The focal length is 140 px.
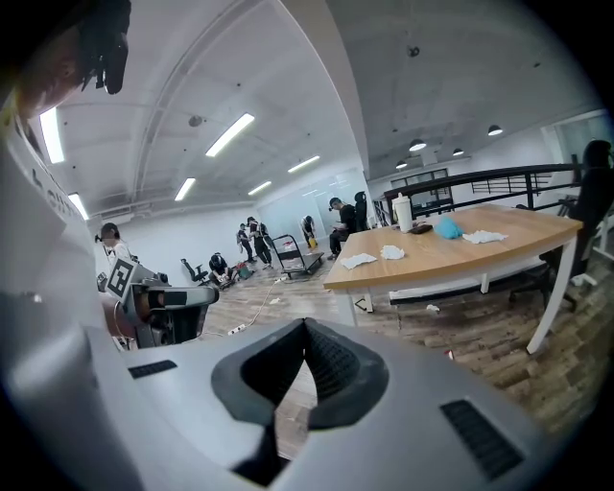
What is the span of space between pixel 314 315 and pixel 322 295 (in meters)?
0.383

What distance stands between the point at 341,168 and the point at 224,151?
4038 mm

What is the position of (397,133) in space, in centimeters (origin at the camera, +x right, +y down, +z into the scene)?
(293.3, -368.7, 349.7)

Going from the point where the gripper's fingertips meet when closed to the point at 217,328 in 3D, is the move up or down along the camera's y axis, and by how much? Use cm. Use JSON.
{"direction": "down", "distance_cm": 105.9}

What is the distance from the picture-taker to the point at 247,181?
5.725 metres

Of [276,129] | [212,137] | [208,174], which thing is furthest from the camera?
[208,174]

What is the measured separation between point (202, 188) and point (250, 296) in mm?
4627

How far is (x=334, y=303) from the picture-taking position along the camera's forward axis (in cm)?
158.1

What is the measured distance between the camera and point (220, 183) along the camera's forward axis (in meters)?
4.917

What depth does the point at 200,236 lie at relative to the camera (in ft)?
14.693

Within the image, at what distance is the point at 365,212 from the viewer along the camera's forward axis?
7.911ft

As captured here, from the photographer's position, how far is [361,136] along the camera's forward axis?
7.131 feet

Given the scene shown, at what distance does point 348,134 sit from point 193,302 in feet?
18.690

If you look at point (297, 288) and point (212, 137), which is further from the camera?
point (212, 137)

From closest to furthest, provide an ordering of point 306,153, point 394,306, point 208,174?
point 394,306 → point 208,174 → point 306,153

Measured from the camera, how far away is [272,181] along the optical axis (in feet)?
19.521

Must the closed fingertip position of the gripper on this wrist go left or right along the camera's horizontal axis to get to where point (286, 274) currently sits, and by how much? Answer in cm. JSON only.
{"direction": "left", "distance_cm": 41.3}

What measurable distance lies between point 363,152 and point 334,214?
105.97 inches

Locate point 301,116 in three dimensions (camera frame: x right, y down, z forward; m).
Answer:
(-0.114, -3.394, 2.985)

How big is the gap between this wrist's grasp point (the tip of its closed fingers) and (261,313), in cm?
199.8

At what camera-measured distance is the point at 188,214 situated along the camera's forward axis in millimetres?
4218

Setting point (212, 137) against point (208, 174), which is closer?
point (212, 137)

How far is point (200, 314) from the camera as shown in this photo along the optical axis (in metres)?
0.197

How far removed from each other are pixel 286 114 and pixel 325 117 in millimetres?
1131

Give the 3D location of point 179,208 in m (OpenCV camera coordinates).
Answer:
(-4.185, -1.328, 3.855)

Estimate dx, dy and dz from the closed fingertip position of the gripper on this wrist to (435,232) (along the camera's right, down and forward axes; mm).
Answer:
(624, -130, 456)

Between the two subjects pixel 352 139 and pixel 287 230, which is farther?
pixel 287 230
